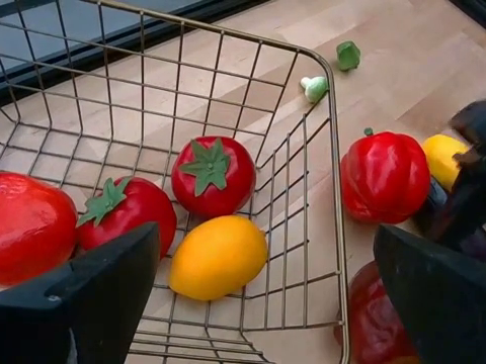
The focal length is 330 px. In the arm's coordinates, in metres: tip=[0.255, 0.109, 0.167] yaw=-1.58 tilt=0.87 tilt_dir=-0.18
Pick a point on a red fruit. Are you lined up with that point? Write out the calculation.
Red fruit: at (5, 224)
Going straight down, the gripper lands at: (204, 313)
Offset right in the picture ≈ -0.135 m
Offset up in the picture ≈ 0.041 m
Picture right, in the arm's axes = (cos(yaw), sin(yaw)) = (cos(-1.58), sin(-1.58)) = (-0.009, -1.000)
Picture up, in the arm's axes = (-sin(yaw), cos(yaw)) = (1.000, -0.009)
Move = offset right · picture right + offset up · picture up = -0.135 · (-0.009, -1.000) + 0.041 · (1.000, -0.009) = (0.042, 0.135) m
Goal = tip + move = (0.255, 0.109) + (0.042, 0.135) = (0.297, 0.244) m
Distance to move = √(0.042² + 0.135²) = 0.141 m
Lined up (within 0.02 m)? 0.141 ≥ 0.02, so no
